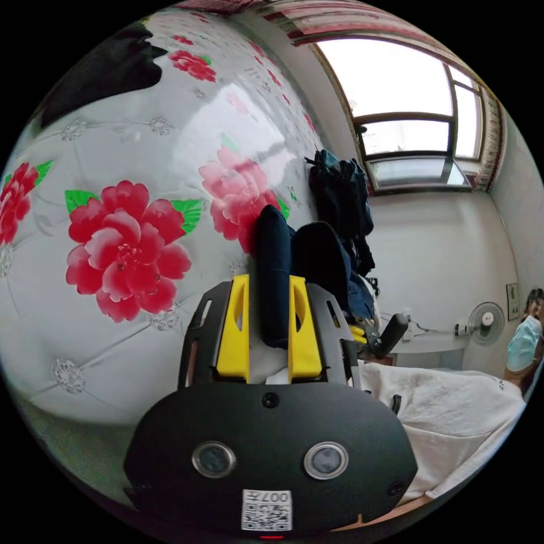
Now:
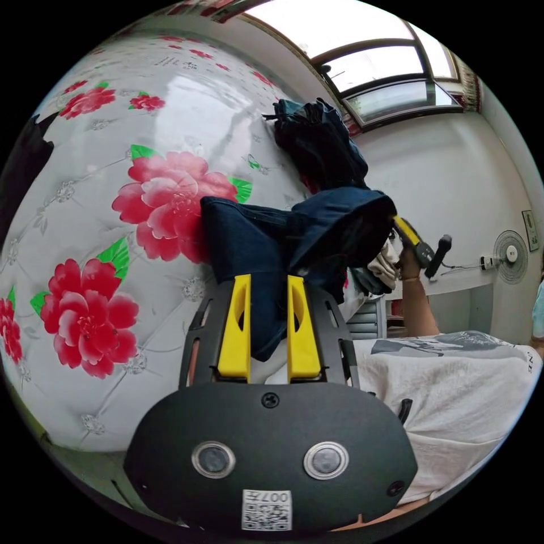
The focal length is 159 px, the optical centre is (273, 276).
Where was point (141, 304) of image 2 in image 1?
[193, 263]
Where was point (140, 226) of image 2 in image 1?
[215, 200]
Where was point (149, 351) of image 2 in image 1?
[184, 311]
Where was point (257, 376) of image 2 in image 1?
[257, 376]
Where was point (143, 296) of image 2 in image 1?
[197, 258]
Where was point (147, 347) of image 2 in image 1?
[183, 307]
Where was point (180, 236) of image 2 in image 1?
[240, 225]
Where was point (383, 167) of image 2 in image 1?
[382, 231]
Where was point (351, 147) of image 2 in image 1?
[365, 207]
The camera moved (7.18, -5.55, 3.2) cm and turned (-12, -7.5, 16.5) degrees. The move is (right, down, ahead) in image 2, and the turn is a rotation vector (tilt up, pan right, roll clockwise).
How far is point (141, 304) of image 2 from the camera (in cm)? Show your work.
Same point in image 1: (193, 263)
Lens distortion: too large to triangulate
Depth by eye ≈ 13.4 cm
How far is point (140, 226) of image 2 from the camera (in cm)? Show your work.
Same point in image 1: (215, 200)
Lens distortion: too large to triangulate
Depth by eye ≈ 14.0 cm
